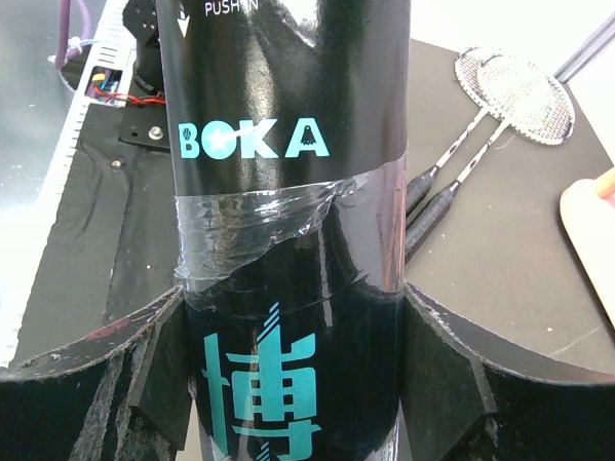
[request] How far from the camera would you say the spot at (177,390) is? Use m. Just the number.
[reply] 0.114
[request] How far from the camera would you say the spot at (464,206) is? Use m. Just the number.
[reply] 0.515
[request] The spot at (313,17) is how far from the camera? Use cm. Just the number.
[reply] 7.6
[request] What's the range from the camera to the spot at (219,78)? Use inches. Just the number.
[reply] 3.2
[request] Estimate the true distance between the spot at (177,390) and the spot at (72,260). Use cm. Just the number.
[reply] 25.9
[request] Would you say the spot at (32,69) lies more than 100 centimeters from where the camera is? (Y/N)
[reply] N
